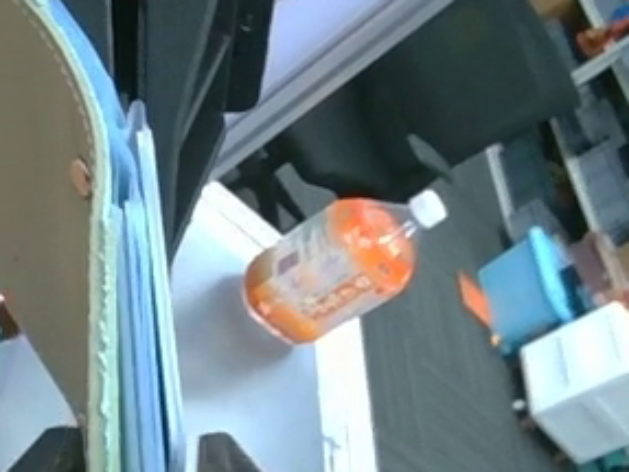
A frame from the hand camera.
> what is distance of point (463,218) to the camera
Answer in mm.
Depth: 4884mm.
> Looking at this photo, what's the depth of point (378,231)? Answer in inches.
Close to 35.6in.
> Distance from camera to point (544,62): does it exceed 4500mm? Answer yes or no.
No
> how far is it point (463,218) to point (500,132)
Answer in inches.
Approximately 91.1in.
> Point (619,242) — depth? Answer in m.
About 4.927m from the camera.
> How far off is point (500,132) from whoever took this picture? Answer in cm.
Point (500,132) sits about 259.0cm away.
